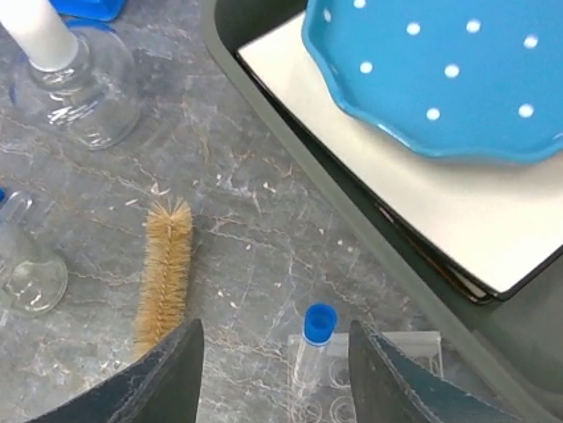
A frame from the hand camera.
[request] Should a rope on the dotted plate near [497, 37] be pulled rightwards to centre it in the frame?
[reply] no
[request] Using clock directions with 12 straight ahead, is the dotted plate near [497, 37] nearer 3 o'clock or 9 o'clock for someone in front of the camera facing it?
[reply] 9 o'clock
